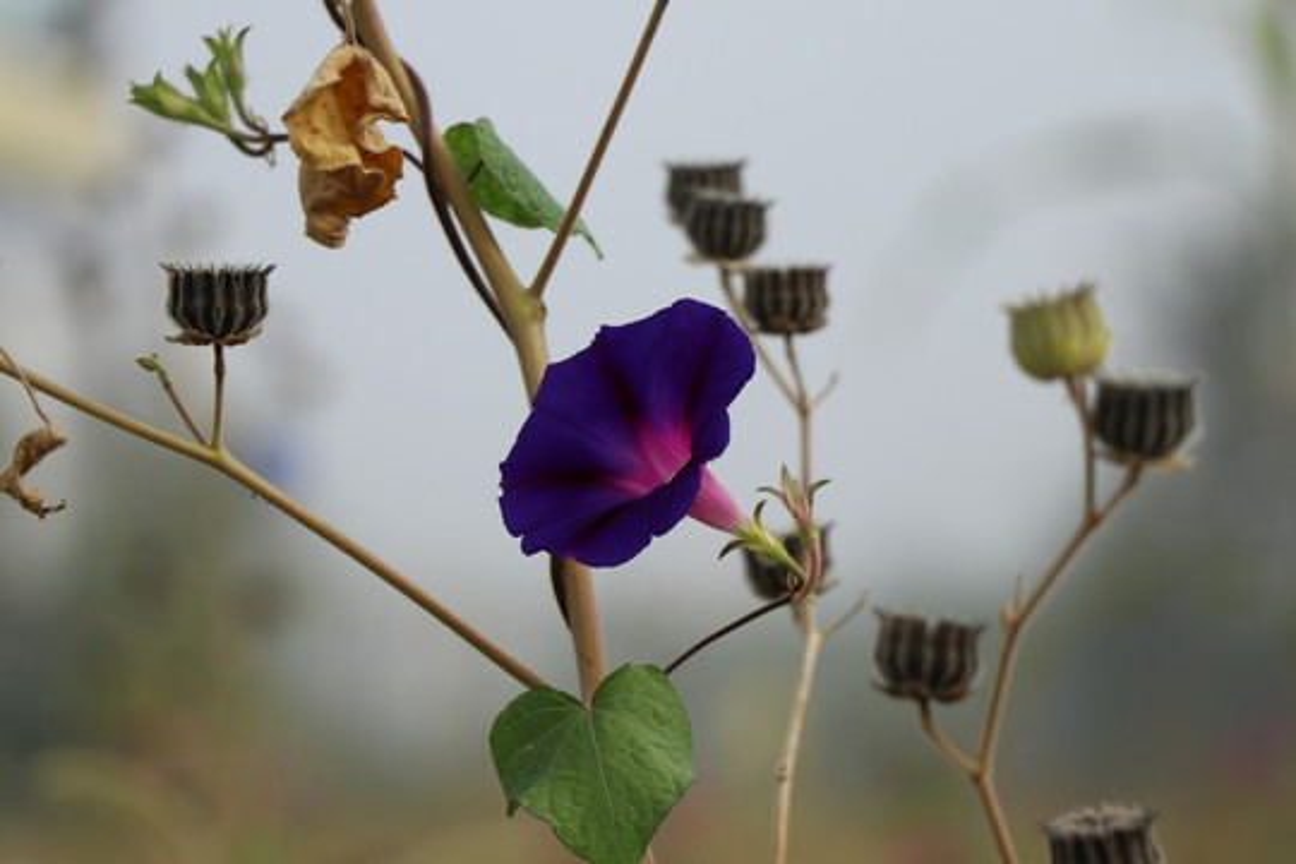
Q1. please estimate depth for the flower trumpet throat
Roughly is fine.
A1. approx. 402mm

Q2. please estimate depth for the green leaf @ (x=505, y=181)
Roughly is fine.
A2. approx. 433mm

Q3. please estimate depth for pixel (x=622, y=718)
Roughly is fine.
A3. approx. 400mm

